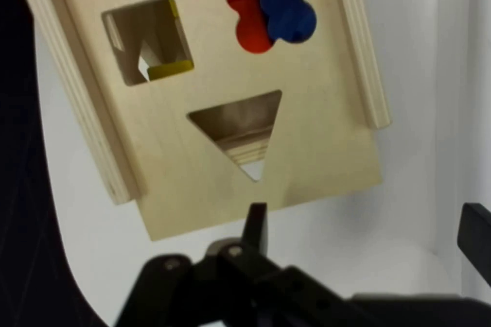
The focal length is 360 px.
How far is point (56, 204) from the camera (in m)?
0.310
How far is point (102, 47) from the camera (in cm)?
16.6
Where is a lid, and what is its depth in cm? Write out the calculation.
Position in the image: (327, 161)
Edges: (79, 125), (374, 54)
Size in the image = √((374 − 79)² + (125 − 54)²) = 303 px
Real size ≈ 13.9 cm
Depth = focal length × real size / size in the image = 360 × 13.9 / 303 = 16.5 cm
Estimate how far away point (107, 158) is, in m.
0.167
